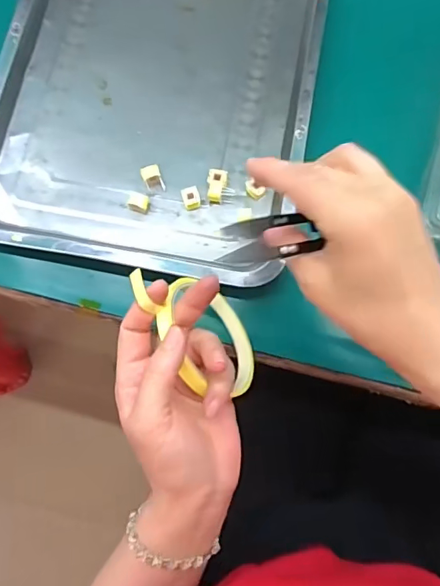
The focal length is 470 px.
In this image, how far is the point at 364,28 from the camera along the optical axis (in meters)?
0.523

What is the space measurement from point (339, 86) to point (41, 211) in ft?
1.196

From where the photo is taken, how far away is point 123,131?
1.401ft

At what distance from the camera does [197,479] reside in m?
0.286

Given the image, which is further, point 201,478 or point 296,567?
point 296,567

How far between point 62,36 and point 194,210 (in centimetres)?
22.4

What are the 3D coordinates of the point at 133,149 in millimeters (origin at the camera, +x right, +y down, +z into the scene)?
(-81, -134, 424)

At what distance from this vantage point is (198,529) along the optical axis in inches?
11.69

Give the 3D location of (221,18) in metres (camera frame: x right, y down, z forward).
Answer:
(0.002, -0.272, 0.445)

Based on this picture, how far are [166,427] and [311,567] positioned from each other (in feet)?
0.483

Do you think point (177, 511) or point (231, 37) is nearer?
point (177, 511)

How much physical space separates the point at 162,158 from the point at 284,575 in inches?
13.14

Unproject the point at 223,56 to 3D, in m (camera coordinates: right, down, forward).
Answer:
(0.004, -0.230, 0.439)

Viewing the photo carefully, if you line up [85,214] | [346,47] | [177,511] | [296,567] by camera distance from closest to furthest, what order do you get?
[177,511] < [296,567] < [85,214] < [346,47]

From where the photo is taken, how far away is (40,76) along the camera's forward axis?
429 mm

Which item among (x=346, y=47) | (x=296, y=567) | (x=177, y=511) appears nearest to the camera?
(x=177, y=511)

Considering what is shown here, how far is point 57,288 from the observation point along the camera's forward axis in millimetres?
399

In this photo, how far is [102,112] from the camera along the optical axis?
0.430m

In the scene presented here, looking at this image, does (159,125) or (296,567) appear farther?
(159,125)

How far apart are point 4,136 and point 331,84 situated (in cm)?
36.3

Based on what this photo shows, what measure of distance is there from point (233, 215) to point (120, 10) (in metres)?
0.244

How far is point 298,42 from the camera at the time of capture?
1.421 ft

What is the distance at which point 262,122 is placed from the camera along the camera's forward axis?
425 mm
